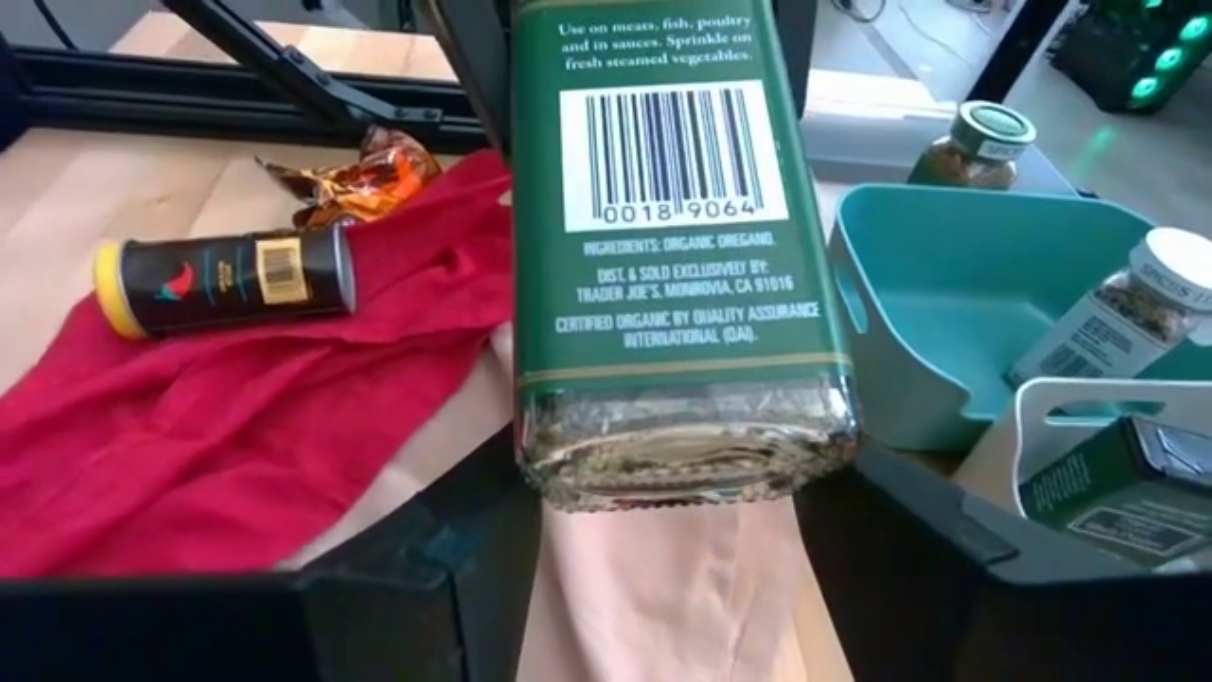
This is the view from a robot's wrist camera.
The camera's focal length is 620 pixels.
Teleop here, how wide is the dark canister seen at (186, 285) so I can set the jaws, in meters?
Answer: Approximately 0.043 m.
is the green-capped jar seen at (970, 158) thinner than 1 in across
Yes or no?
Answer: No.
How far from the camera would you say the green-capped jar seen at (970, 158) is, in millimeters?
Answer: Approximately 356 mm.
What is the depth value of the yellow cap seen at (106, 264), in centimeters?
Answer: Approximately 28.4 cm.
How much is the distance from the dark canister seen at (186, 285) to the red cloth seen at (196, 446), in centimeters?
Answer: Approximately 7.8 cm.
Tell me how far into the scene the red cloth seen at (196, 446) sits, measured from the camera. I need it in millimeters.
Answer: Approximately 262 mm.
